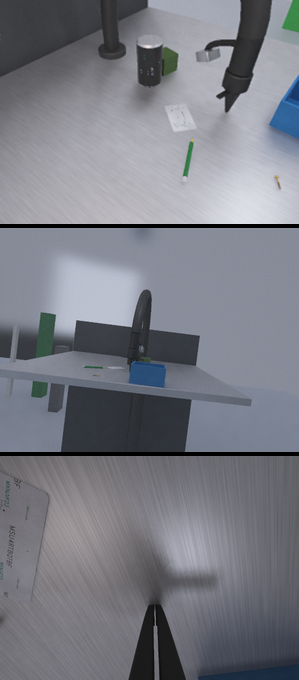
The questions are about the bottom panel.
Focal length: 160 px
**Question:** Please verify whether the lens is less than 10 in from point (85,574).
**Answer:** yep

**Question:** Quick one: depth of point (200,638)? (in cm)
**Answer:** About 13.8 cm.

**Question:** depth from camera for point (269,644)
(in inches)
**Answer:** I'd estimate 5.5 in.

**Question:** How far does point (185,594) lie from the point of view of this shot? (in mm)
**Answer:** It's roughly 119 mm from the lens.

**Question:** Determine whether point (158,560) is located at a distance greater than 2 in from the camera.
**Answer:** yep

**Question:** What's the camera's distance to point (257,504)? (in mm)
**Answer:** Depth: 92 mm.

